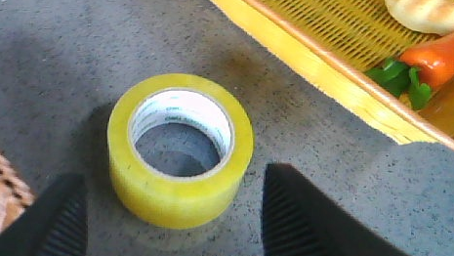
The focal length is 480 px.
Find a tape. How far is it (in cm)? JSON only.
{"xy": [165, 200], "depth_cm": 33.9}
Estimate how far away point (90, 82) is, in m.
0.45
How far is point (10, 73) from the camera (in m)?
0.45
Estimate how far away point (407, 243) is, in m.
0.38
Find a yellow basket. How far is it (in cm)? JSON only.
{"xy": [313, 8], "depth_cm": 51.5}
